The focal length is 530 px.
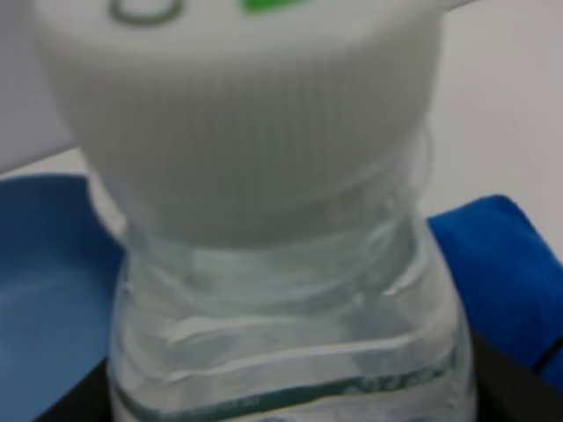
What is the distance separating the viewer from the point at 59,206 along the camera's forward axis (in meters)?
0.26

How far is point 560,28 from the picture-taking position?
19.70 inches

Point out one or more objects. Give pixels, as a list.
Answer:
- blue bowl [44, 291]
- bottle [254, 132]
